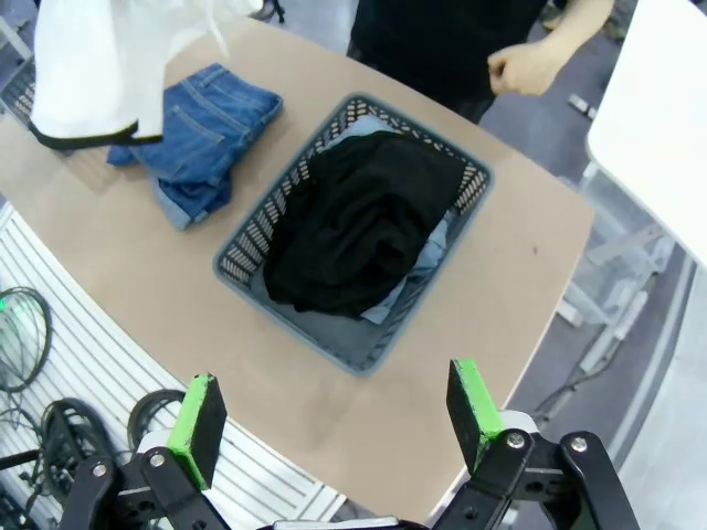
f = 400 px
### I want to know how far pixel 187,485 is from the camera.
~3.2 inches.

### What depth does the camera see pixel 32,407 at?
~24.9 inches.

### Relative to pixel 338,279, how far back does pixel 135,320 sit?
~4.2 inches.

### Give me the range from the camera to pixel 684,265.
~59.5 inches.

### what depth is pixel 531,480 at
~3.4 inches.

### How far does the camera sit from pixel 92,468?
~3.1 inches.

